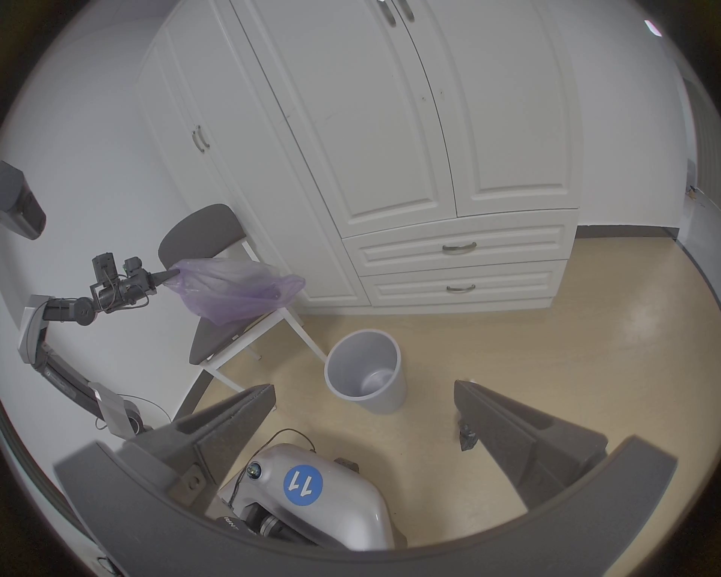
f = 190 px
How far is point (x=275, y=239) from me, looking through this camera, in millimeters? I'd say 792 mm.
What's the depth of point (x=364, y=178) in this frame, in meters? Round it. It's roughly 0.53 m from the lens.
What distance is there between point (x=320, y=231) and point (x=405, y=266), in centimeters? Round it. Straight line: 34 cm.
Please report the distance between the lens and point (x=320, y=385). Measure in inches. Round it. 30 in from the camera.
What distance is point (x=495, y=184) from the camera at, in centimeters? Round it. Roughly 42 cm from the viewpoint.
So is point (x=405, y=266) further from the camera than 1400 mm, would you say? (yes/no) no
